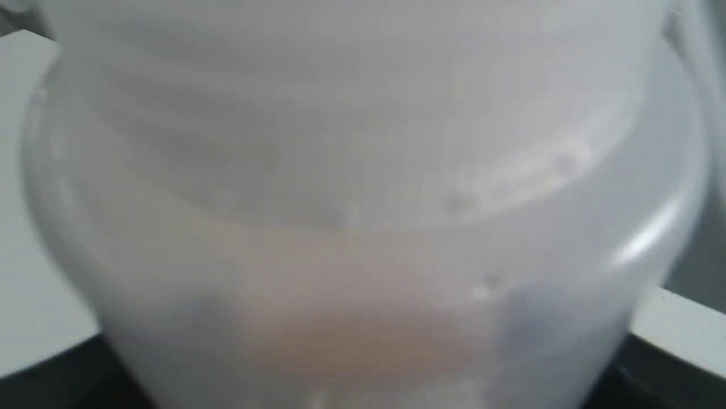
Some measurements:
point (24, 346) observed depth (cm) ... 37
